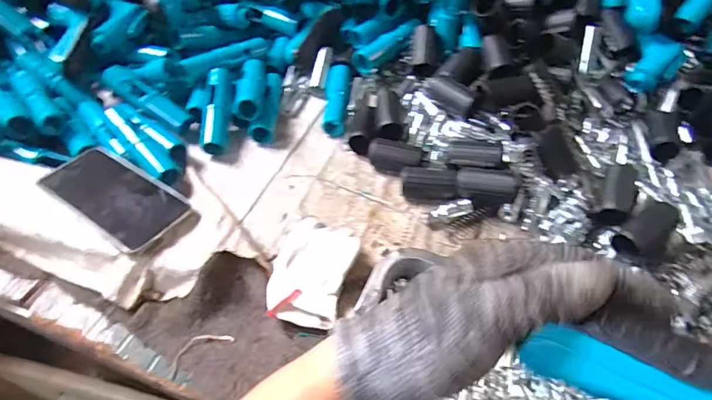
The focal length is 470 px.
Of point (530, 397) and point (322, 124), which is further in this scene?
point (322, 124)

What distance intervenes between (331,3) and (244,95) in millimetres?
223

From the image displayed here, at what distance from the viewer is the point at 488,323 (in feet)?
0.592

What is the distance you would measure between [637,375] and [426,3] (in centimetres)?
60.7

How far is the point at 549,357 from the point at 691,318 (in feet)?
0.993

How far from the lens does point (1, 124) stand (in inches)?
20.81

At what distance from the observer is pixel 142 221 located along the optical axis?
1.440ft

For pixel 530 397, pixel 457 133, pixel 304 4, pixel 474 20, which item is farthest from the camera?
pixel 304 4

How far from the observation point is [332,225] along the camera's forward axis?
1.652ft

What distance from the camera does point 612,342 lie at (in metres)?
0.190

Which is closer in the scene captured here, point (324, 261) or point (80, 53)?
point (324, 261)

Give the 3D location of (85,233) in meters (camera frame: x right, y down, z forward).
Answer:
(-0.259, 0.032, 0.447)

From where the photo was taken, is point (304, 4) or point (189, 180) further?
point (304, 4)

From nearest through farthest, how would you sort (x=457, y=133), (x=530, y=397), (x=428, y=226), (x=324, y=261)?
(x=530, y=397) < (x=324, y=261) < (x=428, y=226) < (x=457, y=133)

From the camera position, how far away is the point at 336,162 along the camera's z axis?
0.577m

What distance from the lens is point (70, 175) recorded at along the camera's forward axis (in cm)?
48.8

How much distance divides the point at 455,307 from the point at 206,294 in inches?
11.81

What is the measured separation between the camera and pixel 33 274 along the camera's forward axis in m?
0.469

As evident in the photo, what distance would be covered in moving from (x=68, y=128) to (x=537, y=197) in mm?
550

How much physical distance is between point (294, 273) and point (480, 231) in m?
0.207

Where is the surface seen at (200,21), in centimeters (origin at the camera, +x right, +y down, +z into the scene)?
(-22.6, -25.9, 67.5)

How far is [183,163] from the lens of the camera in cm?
55.3

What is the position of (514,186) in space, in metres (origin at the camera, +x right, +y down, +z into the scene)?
(0.165, -0.014, 0.484)
